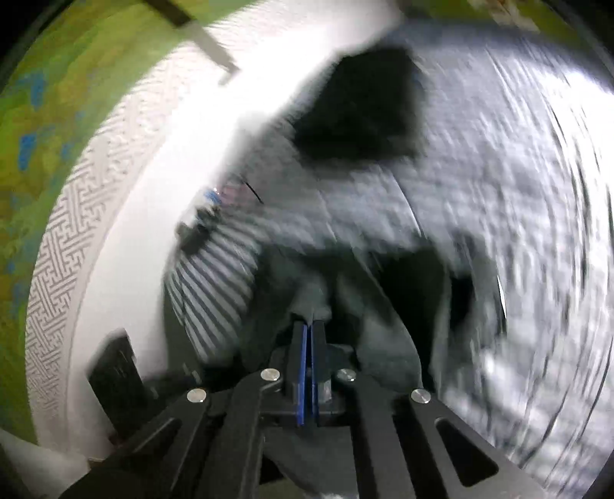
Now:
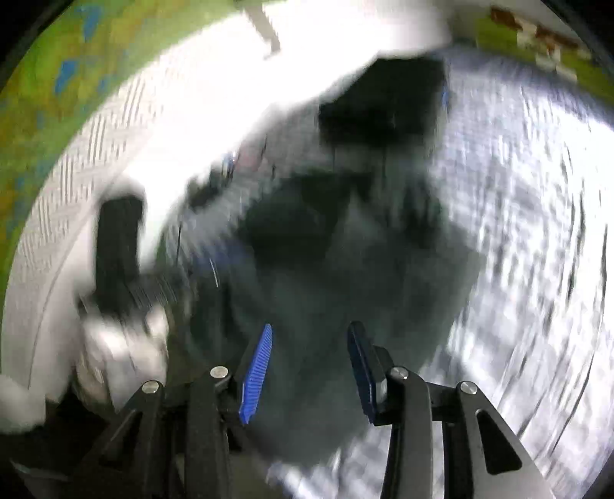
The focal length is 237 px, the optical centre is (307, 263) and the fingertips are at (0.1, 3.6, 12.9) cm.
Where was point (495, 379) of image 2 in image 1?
[521, 385]
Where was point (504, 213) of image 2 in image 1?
[507, 206]
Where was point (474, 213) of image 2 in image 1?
[477, 214]
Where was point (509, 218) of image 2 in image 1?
[512, 211]
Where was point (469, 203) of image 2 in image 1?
[469, 203]
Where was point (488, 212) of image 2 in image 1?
[490, 209]
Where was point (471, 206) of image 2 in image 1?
[472, 206]
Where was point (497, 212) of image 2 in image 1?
[500, 206]
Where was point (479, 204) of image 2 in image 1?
[479, 202]
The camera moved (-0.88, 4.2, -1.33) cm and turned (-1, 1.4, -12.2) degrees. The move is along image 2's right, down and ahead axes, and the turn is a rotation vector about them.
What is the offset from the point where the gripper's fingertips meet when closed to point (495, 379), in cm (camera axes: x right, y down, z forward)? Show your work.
In image 1: (521, 385)
Lens distortion: too large to triangulate
Depth by eye ≈ 13.9 cm
Right of the camera ≈ 16.5 cm
Down from the camera ≈ 10.2 cm
Offset = (right, down, depth) - fingertips = (16.5, 10.2, 13.9) - (0.1, 3.6, 12.9) = (16.4, 6.6, 1.0) cm
If I closed now, would that point be between the fingertips? no
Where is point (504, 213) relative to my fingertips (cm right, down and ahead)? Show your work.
In image 1: (507, 206)
Lens distortion: too large to triangulate
Depth by eye ≈ 20.9 cm
Right of the camera ≈ 24.0 cm
Down from the camera ≈ -6.1 cm
Offset = (right, down, depth) - fingertips = (24.0, -6.1, 20.9) - (0.1, 3.6, 12.9) = (23.9, -9.7, 8.0) cm
If I closed now, would that point be between the fingertips? no
